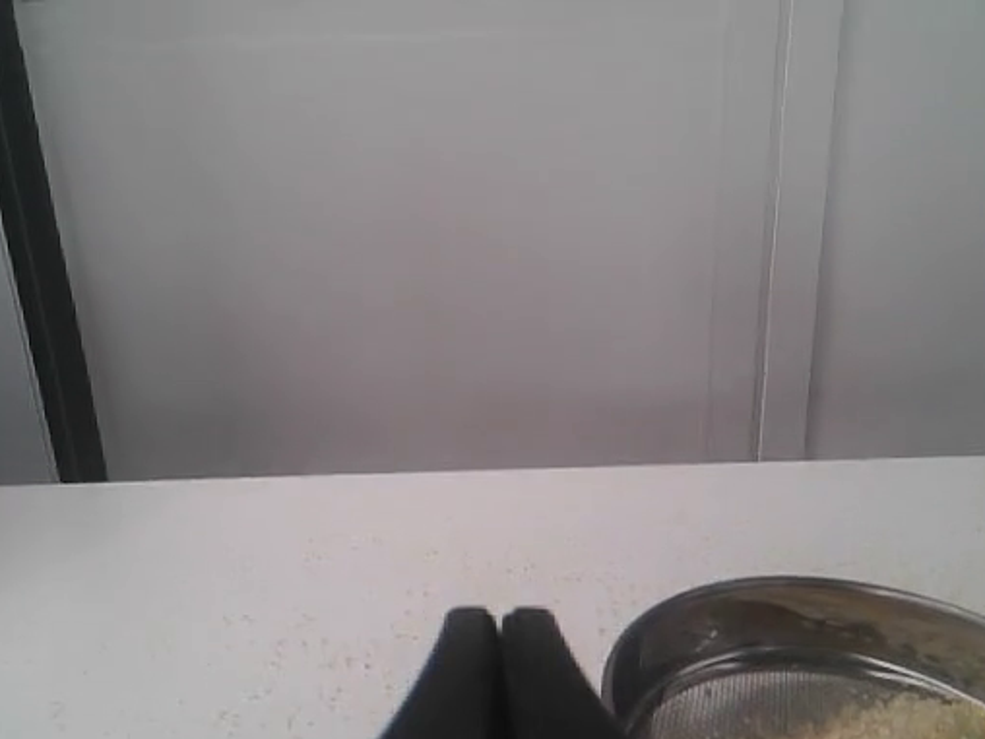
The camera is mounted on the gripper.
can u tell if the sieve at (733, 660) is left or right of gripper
right
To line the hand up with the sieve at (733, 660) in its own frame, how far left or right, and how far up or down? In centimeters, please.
12.1 to the right; 20.2 down
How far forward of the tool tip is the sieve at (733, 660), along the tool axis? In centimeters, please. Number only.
29.8
